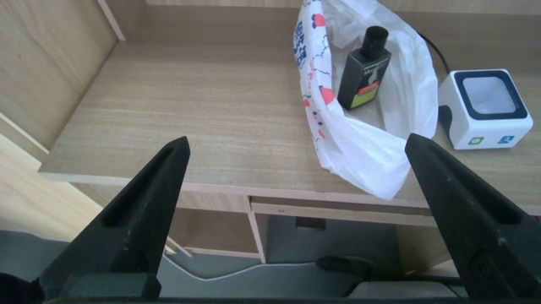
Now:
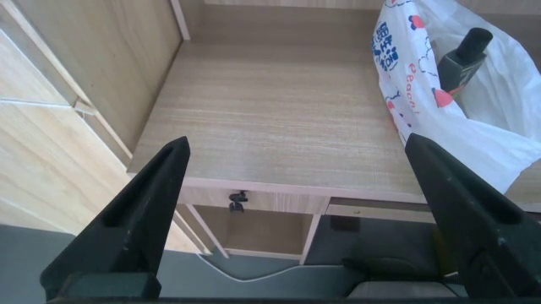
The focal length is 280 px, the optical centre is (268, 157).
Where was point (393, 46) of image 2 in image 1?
[304, 44]
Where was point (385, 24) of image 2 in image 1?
[301, 22]
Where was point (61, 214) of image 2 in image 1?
[14, 213]
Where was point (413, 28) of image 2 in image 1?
[314, 26]
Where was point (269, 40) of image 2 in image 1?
[203, 40]
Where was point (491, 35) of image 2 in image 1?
[387, 33]
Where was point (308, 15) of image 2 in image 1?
[248, 15]
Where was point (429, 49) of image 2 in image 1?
[326, 47]
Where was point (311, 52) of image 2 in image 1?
[243, 52]
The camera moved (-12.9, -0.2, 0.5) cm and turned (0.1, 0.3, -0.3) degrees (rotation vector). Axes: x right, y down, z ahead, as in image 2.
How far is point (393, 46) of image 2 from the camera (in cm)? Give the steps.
Match in image 1: (304, 44)
Lens distortion: small
Without the rotation = (304, 44) rotated by (-0.1, -0.3, 0.3) degrees = (303, 45)
Parallax in x = 303 - 393 = -90 px
Pixels from centre = 303 - 268 = 35 px
Depth = (focal length × move right - pixels from centre × move ahead) / parallax = (280 × (-12.9) - 35 × 0.5) / (-90) = (-3612 - 17.5) / (-90) = -3629.5 / (-90) = 40.3 cm
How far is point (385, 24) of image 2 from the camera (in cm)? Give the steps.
Match in image 1: (301, 22)
Lens distortion: small
Without the rotation = (301, 22) rotated by (-0.1, -0.3, 0.3) degrees = (300, 23)
Parallax in x = 300 - 385 = -85 px
Pixels from centre = 300 - 268 = 32 px
Depth = (focal length × move right - pixels from centre × move ahead) / parallax = (280 × (-12.9) - 32 × 0.5) / (-85) = (-3612 - 16) / (-85) = -3628 / (-85) = 42.7 cm
